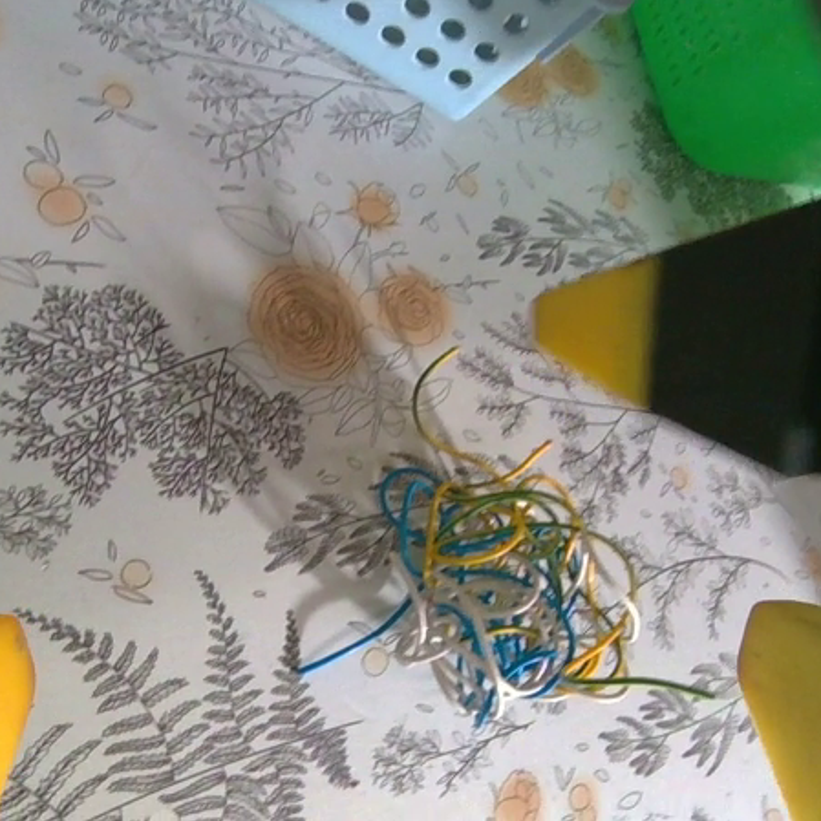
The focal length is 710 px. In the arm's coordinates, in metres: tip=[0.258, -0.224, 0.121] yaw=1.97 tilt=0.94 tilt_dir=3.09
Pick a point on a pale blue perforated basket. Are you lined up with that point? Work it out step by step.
Pale blue perforated basket: at (443, 19)
Spot straight below the gripper: (166, 651)
Gap right in the image ≈ 0.059 m
Gap up in the image ≈ 0.197 m
Image right, in the arm's axes = (cos(yaw), sin(yaw)) = (cos(1.97), sin(1.97)) = (-0.389, 0.921)
Image up, in the arm's axes = (-sin(yaw), cos(yaw)) = (-0.921, -0.389)
Move = gap right · image right + gap up · image up = 0.059 · (-0.389, 0.921) + 0.197 · (-0.921, -0.389) = (-0.204, -0.022) m
New position = tip + move = (0.258, -0.224) + (-0.204, -0.022) = (0.054, -0.246) m
Distance to move = √((-0.204)² + (-0.022)²) = 0.205 m
Lined up (within 0.02 m)? 0.205 ≥ 0.02, so no
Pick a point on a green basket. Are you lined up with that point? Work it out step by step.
Green basket: at (752, 95)
Spot straight below the gripper: (166, 651)
Gap right in the image ≈ 0.219 m
Gap up in the image ≈ 0.229 m
Image right, in the arm's axes = (cos(yaw), sin(yaw)) = (cos(1.97), sin(1.97)) = (-0.389, 0.921)
Image up, in the arm's axes = (-sin(yaw), cos(yaw)) = (-0.921, -0.389)
Move = gap right · image right + gap up · image up = 0.219 · (-0.389, 0.921) + 0.229 · (-0.921, -0.389) = (-0.296, 0.113) m
New position = tip + move = (0.258, -0.224) + (-0.296, 0.113) = (-0.038, -0.111) m
Distance to move = √((-0.296)² + 0.113²) = 0.317 m
Lined up (within 0.02 m)? 0.317 ≥ 0.02, so no
